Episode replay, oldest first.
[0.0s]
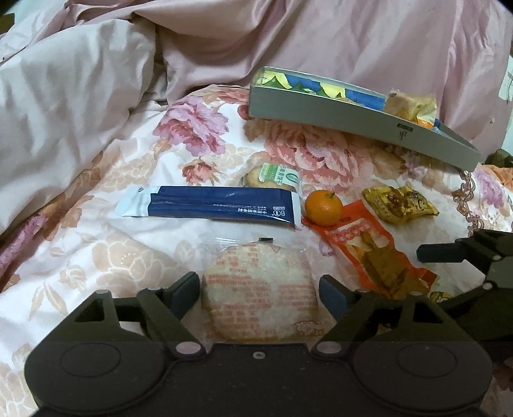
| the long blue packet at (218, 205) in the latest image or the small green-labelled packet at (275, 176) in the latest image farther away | small green-labelled packet |
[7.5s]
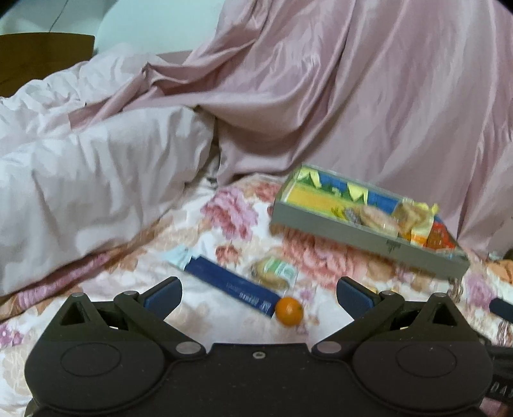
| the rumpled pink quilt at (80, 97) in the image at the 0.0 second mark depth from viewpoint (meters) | 0.172 |
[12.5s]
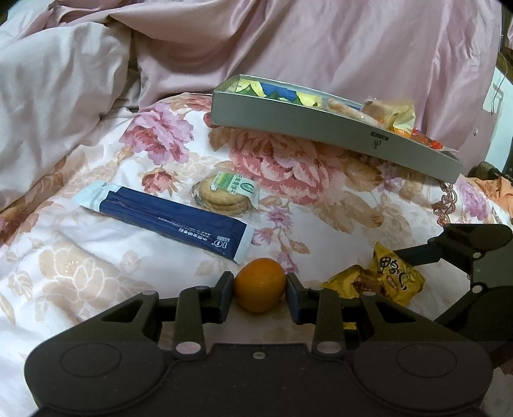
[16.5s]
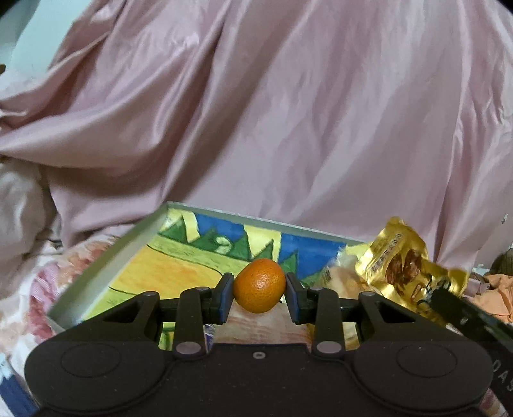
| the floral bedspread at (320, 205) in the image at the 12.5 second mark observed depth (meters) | 0.255 |
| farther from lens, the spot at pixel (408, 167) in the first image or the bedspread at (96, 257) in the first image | spot at pixel (408, 167) in the first image |
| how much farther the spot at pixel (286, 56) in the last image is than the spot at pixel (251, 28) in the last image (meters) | 0.105 |
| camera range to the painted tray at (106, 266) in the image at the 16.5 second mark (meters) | 0.204 |
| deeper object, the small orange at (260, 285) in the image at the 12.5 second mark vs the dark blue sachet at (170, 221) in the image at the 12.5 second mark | dark blue sachet |
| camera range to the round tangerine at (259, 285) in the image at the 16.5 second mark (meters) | 0.131 |
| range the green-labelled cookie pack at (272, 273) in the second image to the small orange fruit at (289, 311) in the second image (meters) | 0.069 |
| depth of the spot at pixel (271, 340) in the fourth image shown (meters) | 0.147 |
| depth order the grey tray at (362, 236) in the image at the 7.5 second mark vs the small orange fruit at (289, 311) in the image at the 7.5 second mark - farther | grey tray |
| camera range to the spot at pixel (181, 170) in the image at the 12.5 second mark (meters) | 0.259 |
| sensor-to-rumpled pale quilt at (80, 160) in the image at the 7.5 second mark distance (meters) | 0.211 |
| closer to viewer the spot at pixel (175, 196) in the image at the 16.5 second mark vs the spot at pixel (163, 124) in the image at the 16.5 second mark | spot at pixel (163, 124) in the image at the 16.5 second mark |
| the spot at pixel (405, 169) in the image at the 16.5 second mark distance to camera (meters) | 0.390 |
